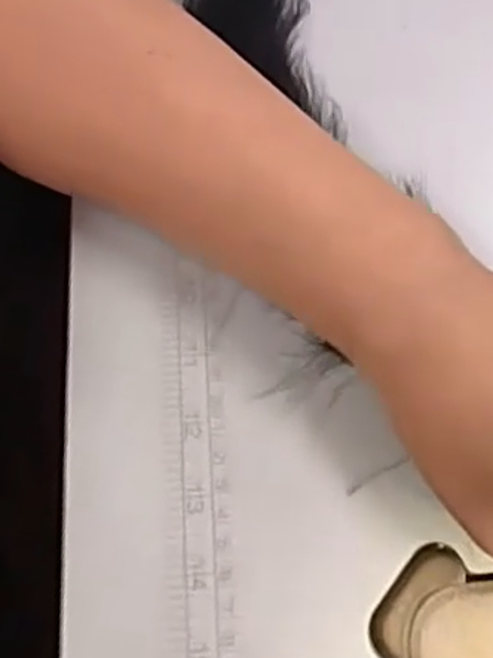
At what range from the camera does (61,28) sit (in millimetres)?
292

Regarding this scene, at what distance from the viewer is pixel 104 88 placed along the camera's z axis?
29.1 centimetres

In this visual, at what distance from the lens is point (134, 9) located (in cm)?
29.8

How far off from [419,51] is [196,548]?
0.233 meters

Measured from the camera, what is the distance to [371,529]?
0.326 m

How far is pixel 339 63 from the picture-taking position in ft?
1.216

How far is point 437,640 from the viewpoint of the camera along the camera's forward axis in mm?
317

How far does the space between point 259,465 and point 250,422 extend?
1.5 cm

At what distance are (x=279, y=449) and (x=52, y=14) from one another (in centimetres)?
18.1

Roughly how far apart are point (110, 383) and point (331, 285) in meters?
0.103

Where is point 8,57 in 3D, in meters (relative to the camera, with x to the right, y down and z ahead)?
(-0.086, -0.097, 0.292)

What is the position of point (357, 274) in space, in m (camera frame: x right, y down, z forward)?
(0.036, -0.018, 0.272)

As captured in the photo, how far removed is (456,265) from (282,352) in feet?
0.263

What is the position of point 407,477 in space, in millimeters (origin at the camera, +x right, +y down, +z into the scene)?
(60, 52, 328)

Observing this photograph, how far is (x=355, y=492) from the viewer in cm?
32.8

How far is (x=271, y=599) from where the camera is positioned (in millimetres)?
321

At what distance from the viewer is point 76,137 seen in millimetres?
296

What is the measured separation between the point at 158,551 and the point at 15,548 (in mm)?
196
